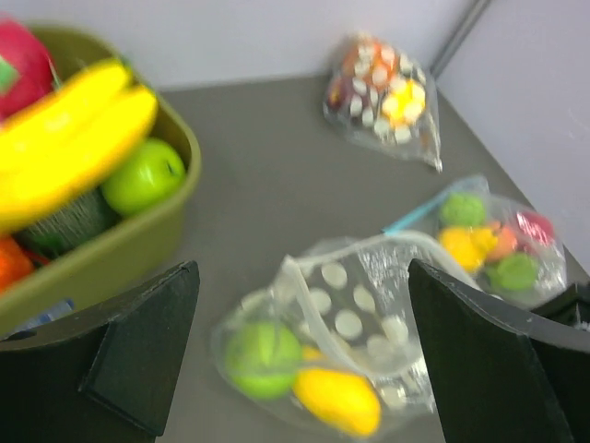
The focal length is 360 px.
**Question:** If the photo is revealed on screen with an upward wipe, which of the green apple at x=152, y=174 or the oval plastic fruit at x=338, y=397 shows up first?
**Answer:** the oval plastic fruit

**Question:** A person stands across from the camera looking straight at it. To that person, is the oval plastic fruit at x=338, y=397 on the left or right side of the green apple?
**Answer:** left

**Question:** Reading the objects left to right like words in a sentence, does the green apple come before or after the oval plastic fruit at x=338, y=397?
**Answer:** before

